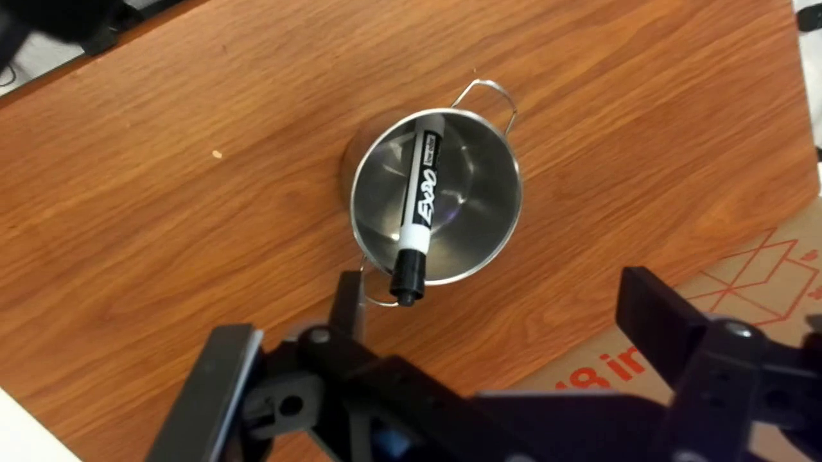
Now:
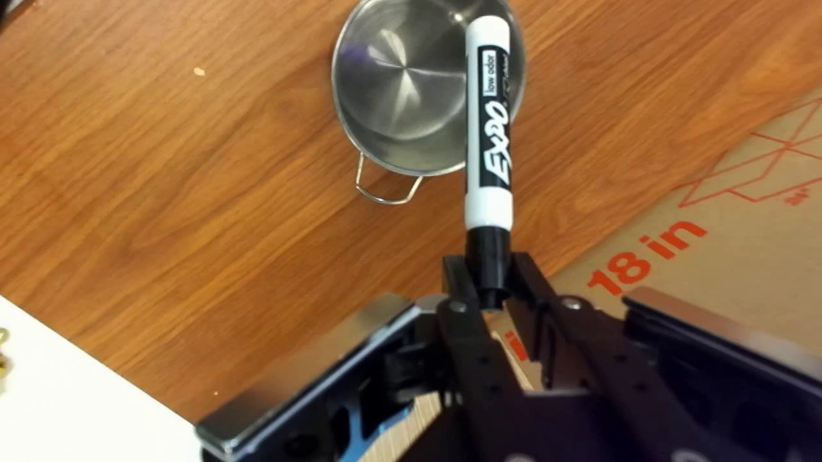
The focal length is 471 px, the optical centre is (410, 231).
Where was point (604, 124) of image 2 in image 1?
[576, 247]
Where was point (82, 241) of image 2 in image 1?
[59, 299]
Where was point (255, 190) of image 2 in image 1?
[247, 269]
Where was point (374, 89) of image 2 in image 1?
[381, 194]
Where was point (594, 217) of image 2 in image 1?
[560, 330]
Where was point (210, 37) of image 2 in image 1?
[235, 126]
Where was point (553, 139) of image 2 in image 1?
[530, 255]
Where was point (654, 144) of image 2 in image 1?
[618, 270]
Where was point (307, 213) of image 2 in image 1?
[294, 296]
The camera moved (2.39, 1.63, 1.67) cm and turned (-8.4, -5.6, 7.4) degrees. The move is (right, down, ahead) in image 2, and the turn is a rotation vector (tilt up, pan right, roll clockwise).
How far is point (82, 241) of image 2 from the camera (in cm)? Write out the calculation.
In image 1: (59, 299)
Lens distortion: small
Corrected for the turn = (59, 299) rotated by (8.4, 5.6, -7.4) degrees = (137, 266)
Shift in x = 137 - 82 = 55 px
Pixels from centre = 137 - 410 = -273 px
Depth = (focal length · move right - pixels from centre · move ahead) / shift = (471 · 2.39 - (-273) · 1.67) / 55 = (1125.69 - (-455.91)) / 55 = 1581.6 / 55 = 28.8 cm
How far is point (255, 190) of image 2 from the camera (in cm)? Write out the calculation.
In image 1: (247, 269)
Lens distortion: small
Corrected for the turn = (247, 269) rotated by (8.4, 5.6, -7.4) degrees = (299, 217)
Shift in x = 299 - 255 = 44 px
Pixels from centre = 299 - 410 = -111 px
Depth = (focal length · move right - pixels from centre · move ahead) / shift = (471 · 2.39 - (-111) · 1.67) / 44 = (1125.69 - (-185.37)) / 44 = 1311.06 / 44 = 29.8 cm
